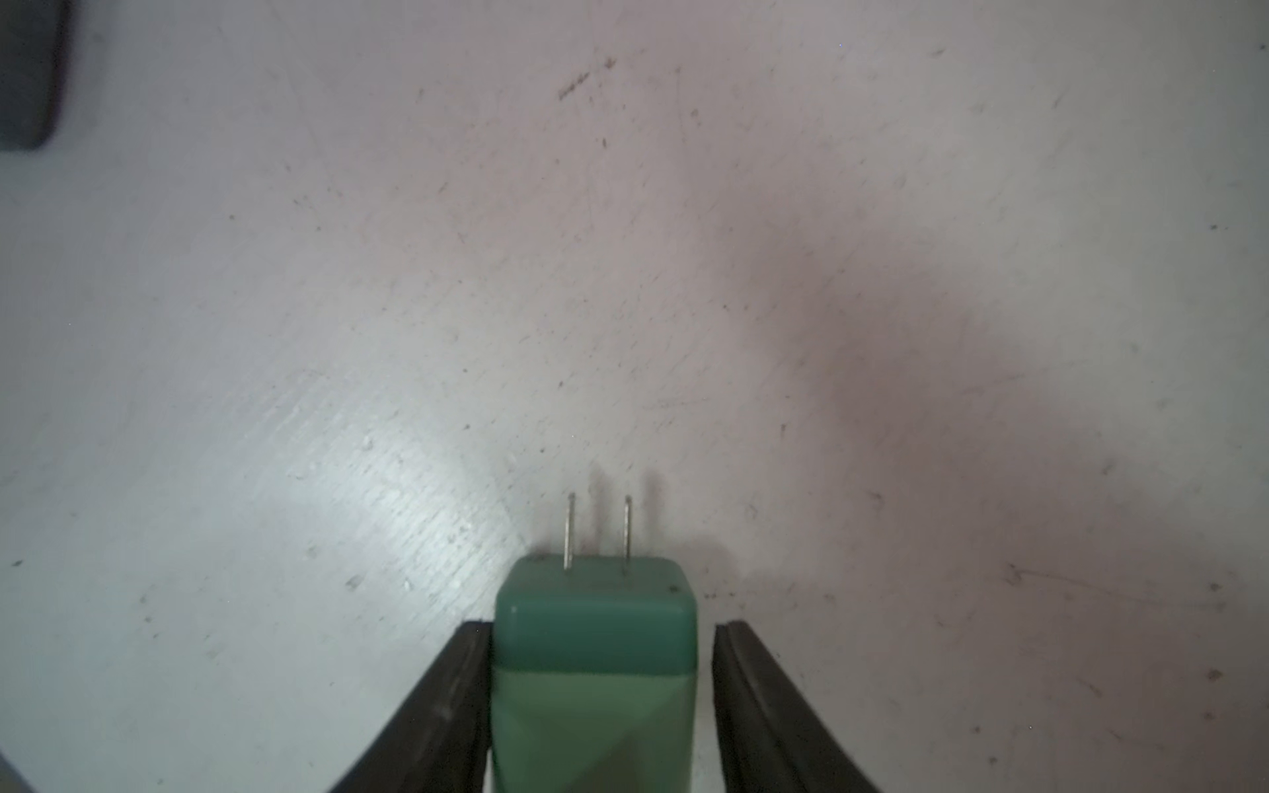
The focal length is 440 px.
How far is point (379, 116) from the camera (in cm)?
11.5
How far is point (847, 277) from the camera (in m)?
0.116
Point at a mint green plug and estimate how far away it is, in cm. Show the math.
Location: (593, 686)
Opposite edges: (491, 665), (697, 665)
Apparent span = 697 - 491 = 206 px
Actual span: about 3.7 cm
Distance = focal length * actual span / apparent span = 440 * 3.7 / 206 = 7.9 cm
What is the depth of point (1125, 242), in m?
0.118
